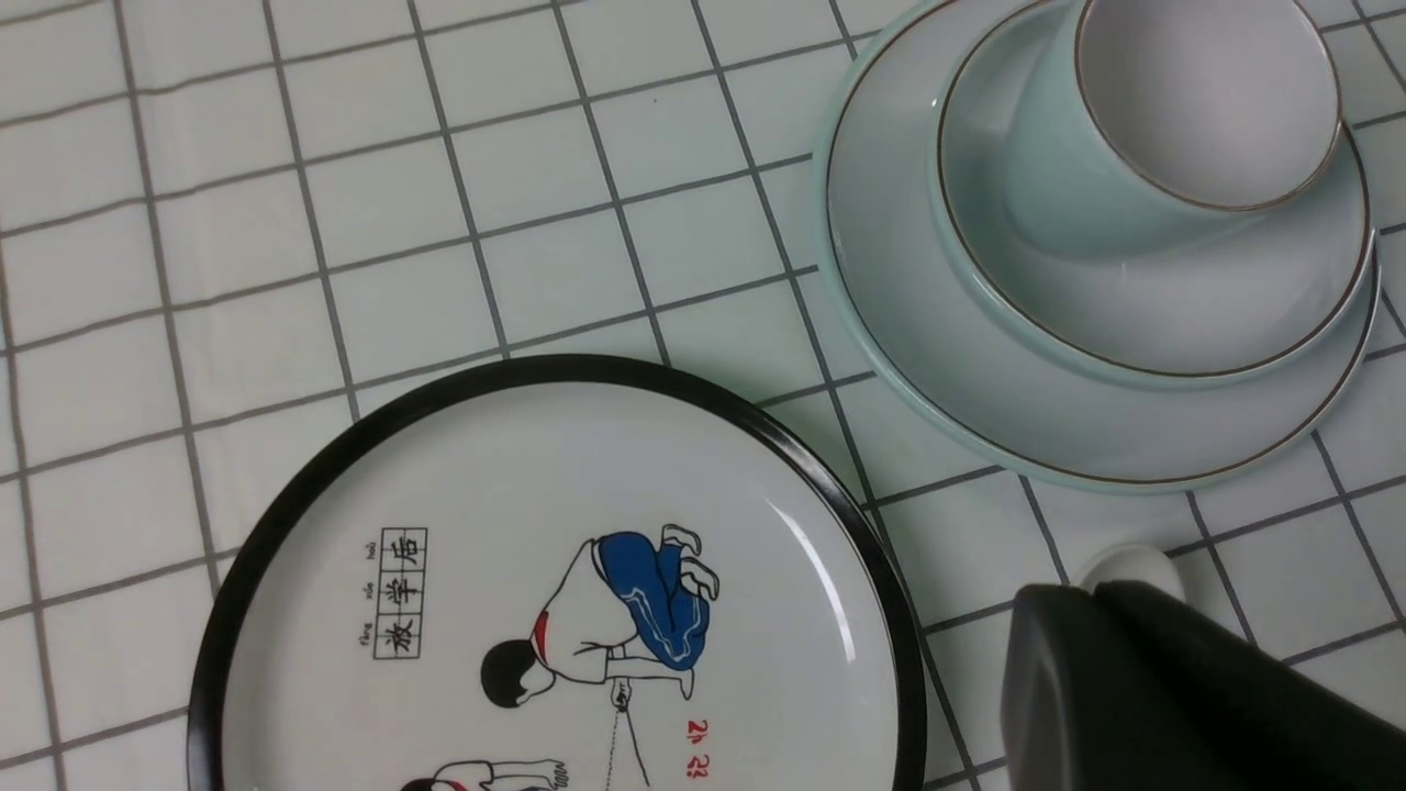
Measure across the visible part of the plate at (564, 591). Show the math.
Real size ≈ 17.7 cm
Opposite edges: (229, 573), (894, 573)
Apparent size = 894 - 229 = 665 px
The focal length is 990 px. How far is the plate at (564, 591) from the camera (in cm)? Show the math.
Distance = focal length · real size / apparent size = 990 · 17.7 / 665 = 26.4 cm
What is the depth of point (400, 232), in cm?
31.7
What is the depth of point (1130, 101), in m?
0.254
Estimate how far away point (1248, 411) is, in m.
0.302
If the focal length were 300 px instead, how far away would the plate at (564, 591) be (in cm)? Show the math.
Distance = focal length · real size / apparent size = 300 · 17.7 / 665 = 8.0 cm
